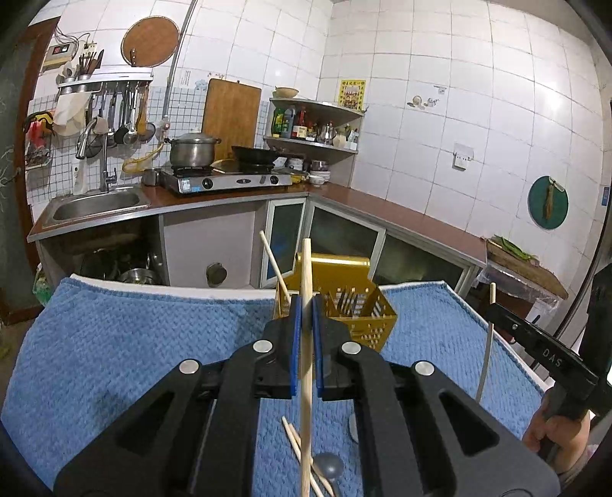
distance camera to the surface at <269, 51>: 1.346 m
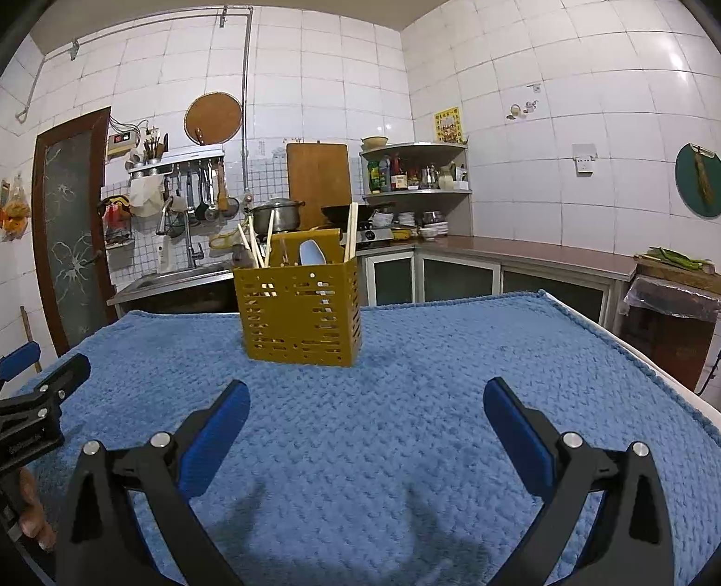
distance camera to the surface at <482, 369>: 0.313 m
